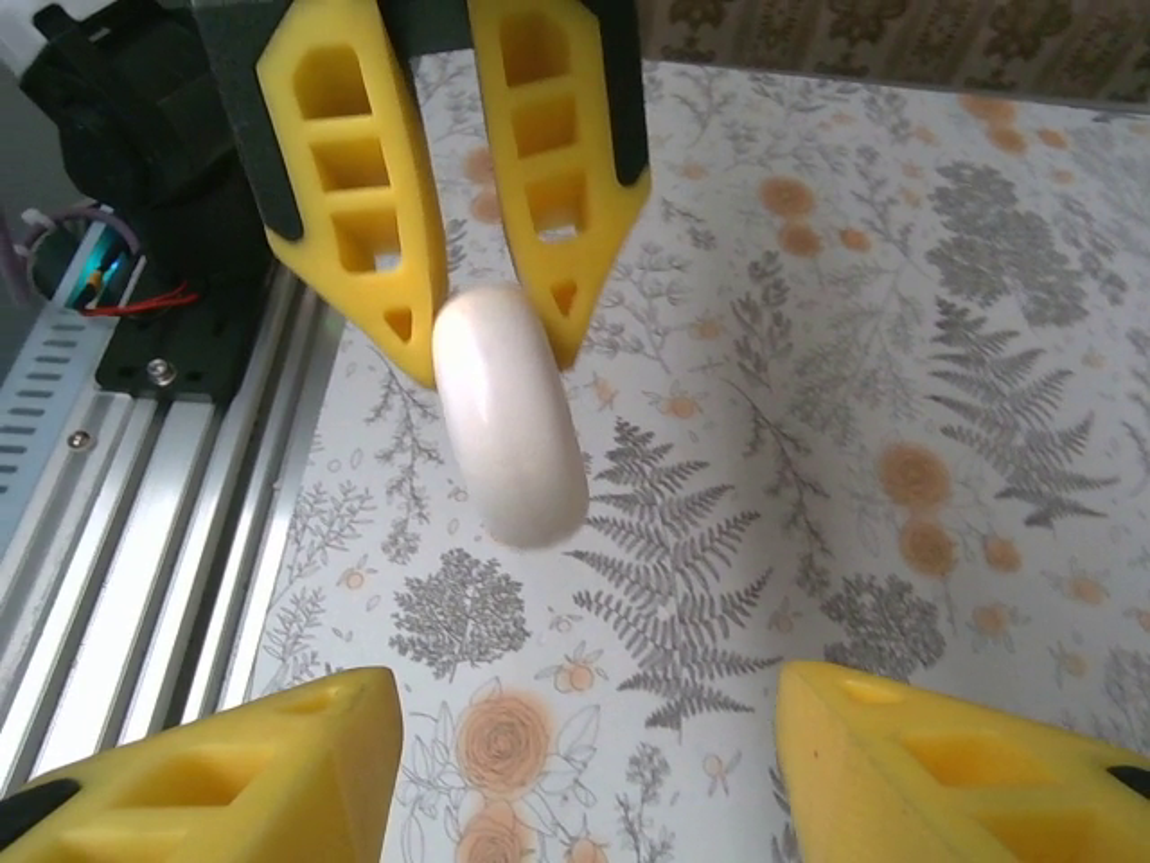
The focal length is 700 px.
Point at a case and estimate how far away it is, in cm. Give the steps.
Pixel: (511, 414)
Opposite edges: (469, 289), (546, 546)
Apparent span = sqrt((546 - 469)**2 + (546 - 289)**2) = 268 px
Physical span ~ 4.5 cm
Depth = focal length * physical span / apparent span = 700 * 4.5 / 268 = 11.8 cm
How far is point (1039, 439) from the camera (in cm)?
39.7
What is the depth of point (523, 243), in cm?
11.9
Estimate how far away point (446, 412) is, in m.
0.11
